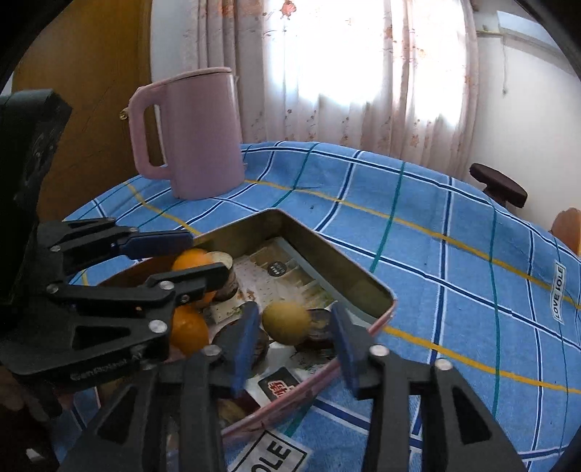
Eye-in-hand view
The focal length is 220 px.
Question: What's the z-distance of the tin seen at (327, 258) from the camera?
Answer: It's about 18.1 cm away.

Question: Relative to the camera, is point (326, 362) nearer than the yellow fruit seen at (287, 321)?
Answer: no

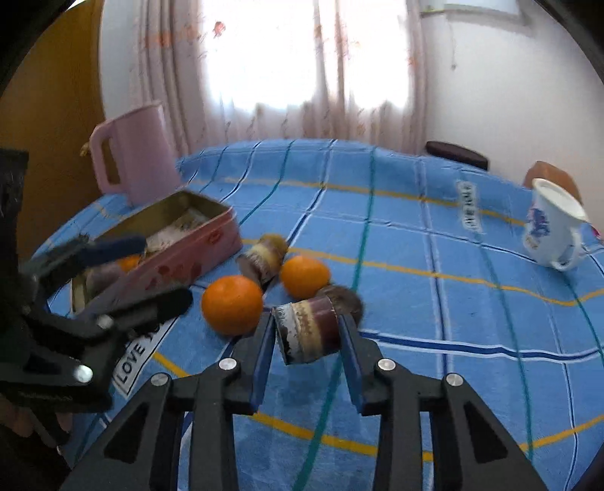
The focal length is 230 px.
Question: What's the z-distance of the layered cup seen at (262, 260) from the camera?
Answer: It's about 19.1 cm away.

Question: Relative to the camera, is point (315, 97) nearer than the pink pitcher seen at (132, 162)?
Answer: no

